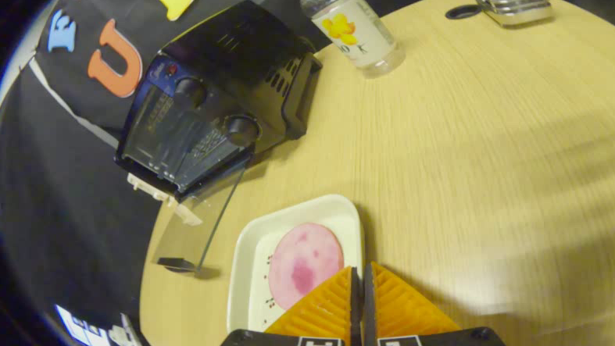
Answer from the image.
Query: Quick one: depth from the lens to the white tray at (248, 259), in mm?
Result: ~229 millimeters
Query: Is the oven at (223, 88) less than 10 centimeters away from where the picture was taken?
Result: nope
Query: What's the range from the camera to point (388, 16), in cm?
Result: ~37.5 centimeters
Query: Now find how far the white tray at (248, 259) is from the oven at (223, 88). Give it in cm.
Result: ~19.1 centimeters
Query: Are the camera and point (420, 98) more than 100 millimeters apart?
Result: yep
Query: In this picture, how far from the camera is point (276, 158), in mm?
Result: ~325 millimeters
